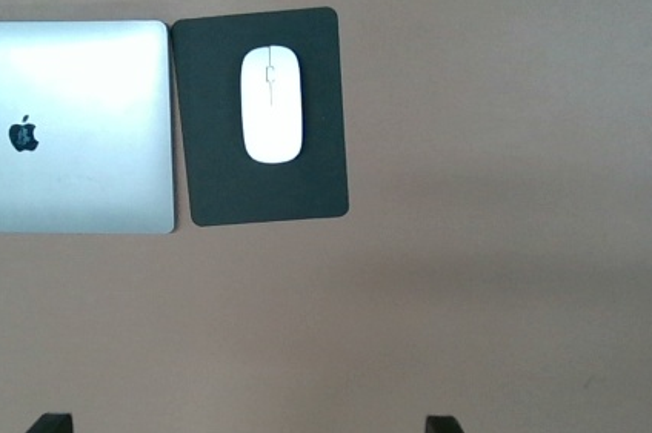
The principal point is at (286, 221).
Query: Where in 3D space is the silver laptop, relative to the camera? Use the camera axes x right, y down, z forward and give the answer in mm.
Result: (-273, -96, 600)
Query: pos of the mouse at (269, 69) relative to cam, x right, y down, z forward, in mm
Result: (-16, -147, 578)
